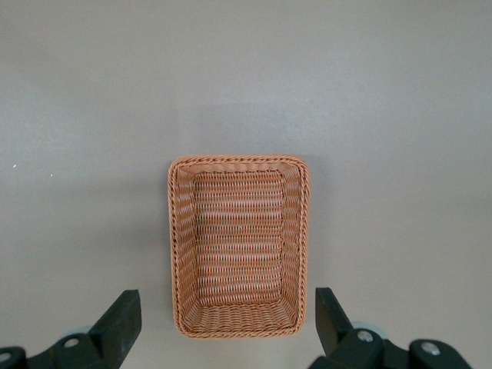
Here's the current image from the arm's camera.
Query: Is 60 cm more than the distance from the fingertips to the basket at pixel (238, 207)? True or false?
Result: True
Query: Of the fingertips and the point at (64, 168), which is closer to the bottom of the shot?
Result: The fingertips
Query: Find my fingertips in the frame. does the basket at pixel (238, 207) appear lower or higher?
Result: Higher
